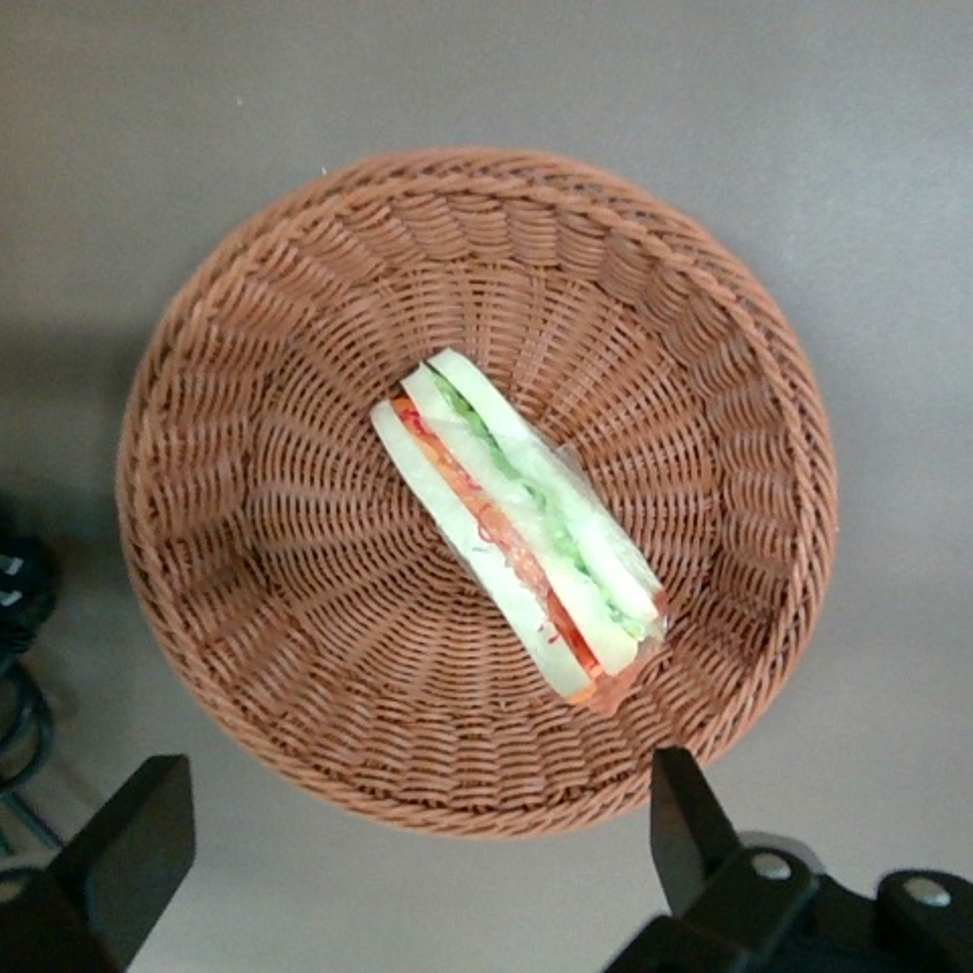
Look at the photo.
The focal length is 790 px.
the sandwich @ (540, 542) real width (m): 0.055
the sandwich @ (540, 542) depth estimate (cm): 28.6
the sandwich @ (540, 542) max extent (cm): 15.1
